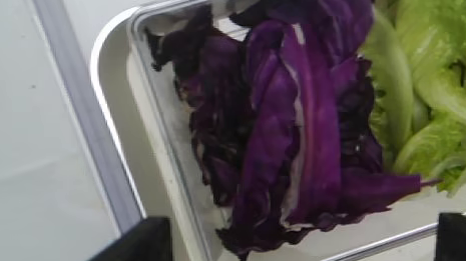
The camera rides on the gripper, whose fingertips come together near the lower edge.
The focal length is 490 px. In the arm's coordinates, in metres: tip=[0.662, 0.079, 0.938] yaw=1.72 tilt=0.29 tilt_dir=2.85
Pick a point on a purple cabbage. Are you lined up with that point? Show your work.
Purple cabbage: pixel (292, 120)
Going straight down, the gripper lands at: (271, 171)
Offset right in the picture ≈ 0.010 m
Offset up in the picture ≈ 0.024 m
Picture right, in the arm's axes = (cos(yaw), sin(yaw)) = (cos(1.72), sin(1.72)) = (-0.149, 0.989)
Picture up, in the arm's axes = (-sin(yaw), cos(yaw)) = (-0.989, -0.149)
Move = offset right × picture right + offset up × picture up = 0.010 × (-0.149, 0.989) + 0.024 × (-0.989, -0.149) = (-0.025, 0.006) m
Goal = tip + move = (0.662, 0.079) + (-0.025, 0.006) = (0.637, 0.085) m
Length of the move = √((-0.025)² + 0.006²) = 0.026 m
Lined up (within 0.02 m)? 0.026 ≥ 0.02, so no
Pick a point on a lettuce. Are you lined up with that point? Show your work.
Lettuce: pixel (461, 70)
Going straight down, the gripper lands at: (271, 171)
Offset right in the picture ≈ 0.094 m
Offset up in the picture ≈ 0.047 m
Picture right, in the arm's axes = (cos(yaw), sin(yaw)) = (cos(1.72), sin(1.72)) = (-0.149, 0.989)
Picture up, in the arm's axes = (-sin(yaw), cos(yaw)) = (-0.989, -0.149)
Move = offset right × picture right + offset up × picture up = 0.094 × (-0.149, 0.989) + 0.047 × (-0.989, -0.149) = (-0.060, 0.086) m
Goal = tip + move = (0.662, 0.079) + (-0.060, 0.086) = (0.602, 0.165) m
Length of the move = √((-0.060)² + 0.086²) = 0.105 m
Lined up (within 0.02 m)? 0.105 ≥ 0.02, so no
